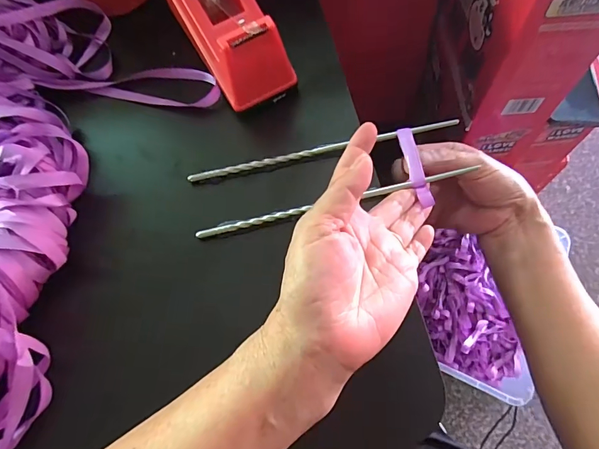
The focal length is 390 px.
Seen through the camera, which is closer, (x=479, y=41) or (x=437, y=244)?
(x=479, y=41)

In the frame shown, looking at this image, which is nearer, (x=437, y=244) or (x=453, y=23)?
(x=453, y=23)

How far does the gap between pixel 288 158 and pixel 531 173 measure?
59.8cm

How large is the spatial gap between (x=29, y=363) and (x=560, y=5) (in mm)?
500

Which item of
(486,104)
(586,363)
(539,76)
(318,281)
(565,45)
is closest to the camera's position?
(318,281)

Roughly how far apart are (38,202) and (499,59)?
448 millimetres

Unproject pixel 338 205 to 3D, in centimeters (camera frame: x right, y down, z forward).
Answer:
(2.2, -1.1, 21.7)

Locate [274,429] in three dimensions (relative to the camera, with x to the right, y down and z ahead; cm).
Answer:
(-1.2, 10.6, 20.4)

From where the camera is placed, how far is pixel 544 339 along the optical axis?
0.997 feet

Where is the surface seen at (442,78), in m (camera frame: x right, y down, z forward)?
(0.229, -0.233, 0.606)

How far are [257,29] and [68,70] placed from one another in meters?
0.190

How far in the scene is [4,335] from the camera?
257 mm

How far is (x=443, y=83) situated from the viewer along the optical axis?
598 millimetres

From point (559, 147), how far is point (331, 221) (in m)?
0.597

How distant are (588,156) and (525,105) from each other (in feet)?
3.000

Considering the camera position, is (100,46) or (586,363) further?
(100,46)

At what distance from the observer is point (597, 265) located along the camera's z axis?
1.001 meters

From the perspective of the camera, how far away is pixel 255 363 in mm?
206

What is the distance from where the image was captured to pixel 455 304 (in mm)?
596

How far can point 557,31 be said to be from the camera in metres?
0.362

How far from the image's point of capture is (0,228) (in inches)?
11.04

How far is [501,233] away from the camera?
0.328 m

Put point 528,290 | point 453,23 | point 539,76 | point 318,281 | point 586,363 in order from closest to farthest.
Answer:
point 318,281 < point 586,363 < point 528,290 < point 539,76 < point 453,23
